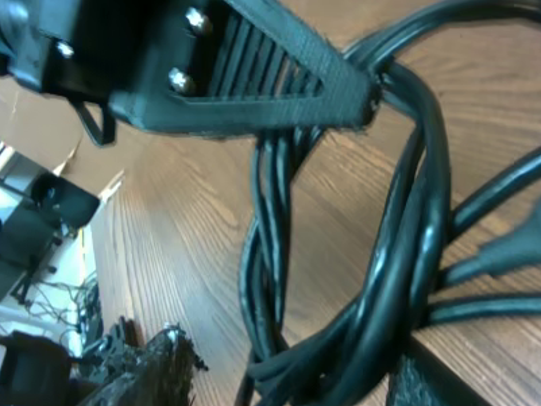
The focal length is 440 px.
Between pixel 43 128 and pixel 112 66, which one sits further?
pixel 43 128

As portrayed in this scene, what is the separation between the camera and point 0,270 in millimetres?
3504

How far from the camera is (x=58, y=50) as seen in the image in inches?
5.38

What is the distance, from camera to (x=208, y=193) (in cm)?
64.8

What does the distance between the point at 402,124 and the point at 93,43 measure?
1.154ft

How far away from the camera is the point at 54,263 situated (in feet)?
11.860

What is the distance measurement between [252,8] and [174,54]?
30 millimetres

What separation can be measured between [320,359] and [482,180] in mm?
288

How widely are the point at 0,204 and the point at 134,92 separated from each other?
13.203 ft

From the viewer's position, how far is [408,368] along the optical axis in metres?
0.081

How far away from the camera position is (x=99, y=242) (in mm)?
858

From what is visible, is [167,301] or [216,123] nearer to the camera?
[216,123]

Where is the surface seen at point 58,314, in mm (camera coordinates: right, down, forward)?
(-1414, 749, 3017)

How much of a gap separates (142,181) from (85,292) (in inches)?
93.32

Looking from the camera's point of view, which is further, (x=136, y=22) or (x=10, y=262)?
(x=10, y=262)

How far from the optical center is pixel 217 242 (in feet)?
1.854

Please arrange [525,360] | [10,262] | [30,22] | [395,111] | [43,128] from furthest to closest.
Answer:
1. [10,262]
2. [43,128]
3. [395,111]
4. [525,360]
5. [30,22]

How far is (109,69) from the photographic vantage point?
15.0 centimetres

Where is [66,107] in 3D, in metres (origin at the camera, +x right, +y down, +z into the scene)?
(-0.387, -0.183, 0.849)

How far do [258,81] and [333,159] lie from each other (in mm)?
345

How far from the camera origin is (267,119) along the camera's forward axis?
145mm

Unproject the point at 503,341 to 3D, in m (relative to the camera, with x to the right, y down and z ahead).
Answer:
(0.149, 0.089, 0.272)

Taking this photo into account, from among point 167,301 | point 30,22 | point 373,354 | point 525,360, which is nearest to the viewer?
point 373,354
